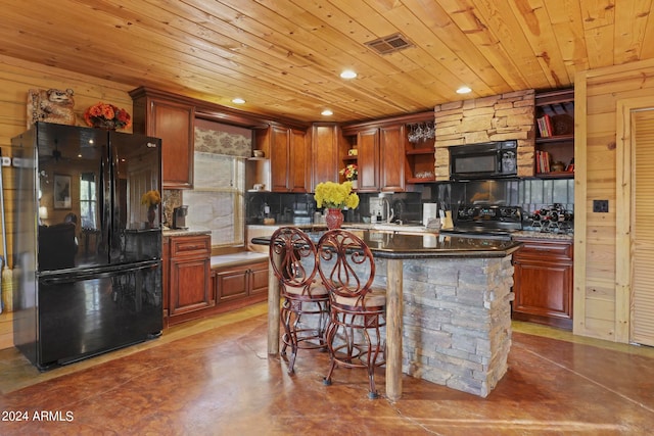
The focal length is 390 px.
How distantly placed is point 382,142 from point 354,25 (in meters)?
2.78

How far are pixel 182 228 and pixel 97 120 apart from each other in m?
1.32

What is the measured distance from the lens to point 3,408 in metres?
2.30

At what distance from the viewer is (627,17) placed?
8.27ft

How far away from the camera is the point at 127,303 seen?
3285mm

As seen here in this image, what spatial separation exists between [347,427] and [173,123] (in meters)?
3.31

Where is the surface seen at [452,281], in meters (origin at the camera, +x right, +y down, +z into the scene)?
(0.80, 0.41, 2.53)

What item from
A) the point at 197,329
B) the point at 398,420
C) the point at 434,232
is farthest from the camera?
the point at 434,232

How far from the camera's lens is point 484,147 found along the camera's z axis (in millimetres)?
4418

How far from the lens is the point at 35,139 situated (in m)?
2.80

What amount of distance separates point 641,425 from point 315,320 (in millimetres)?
2190

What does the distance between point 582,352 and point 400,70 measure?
280 cm

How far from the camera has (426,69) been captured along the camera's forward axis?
11.4ft

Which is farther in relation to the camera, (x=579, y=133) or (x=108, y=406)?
(x=579, y=133)

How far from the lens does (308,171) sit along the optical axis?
5645 millimetres

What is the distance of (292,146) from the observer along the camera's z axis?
546 centimetres

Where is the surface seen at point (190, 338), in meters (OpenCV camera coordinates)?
(-1.22, 1.08, 3.53)

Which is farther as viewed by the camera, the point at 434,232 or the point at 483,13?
the point at 434,232

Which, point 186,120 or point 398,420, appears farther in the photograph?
point 186,120

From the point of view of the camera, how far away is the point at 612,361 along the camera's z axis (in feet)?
9.81

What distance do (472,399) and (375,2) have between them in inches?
96.6

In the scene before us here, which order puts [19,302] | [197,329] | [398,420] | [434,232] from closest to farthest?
1. [398,420]
2. [19,302]
3. [197,329]
4. [434,232]

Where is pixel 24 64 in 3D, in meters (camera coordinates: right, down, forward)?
(-2.55, -1.29, 3.32)
